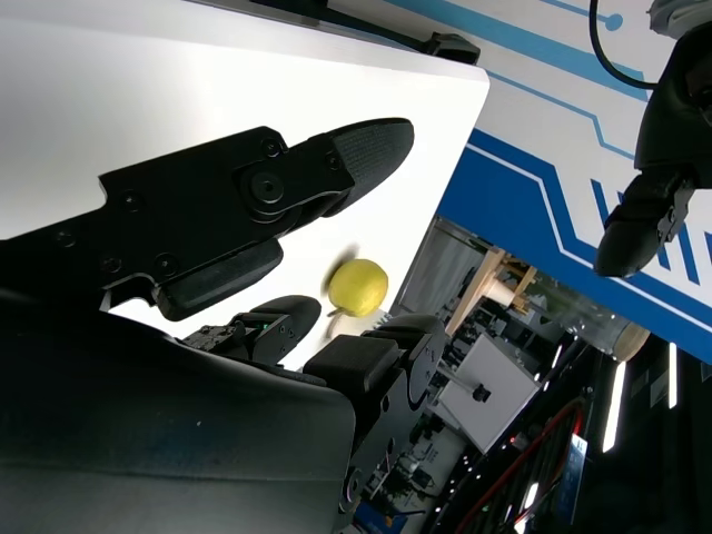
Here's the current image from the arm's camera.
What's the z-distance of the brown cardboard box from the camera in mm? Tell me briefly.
I can't spot any brown cardboard box.
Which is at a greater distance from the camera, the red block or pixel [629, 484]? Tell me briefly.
I don't see the red block anywhere in the frame.
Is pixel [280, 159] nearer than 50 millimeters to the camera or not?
no
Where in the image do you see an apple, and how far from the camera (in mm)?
[356, 285], 527 millimeters
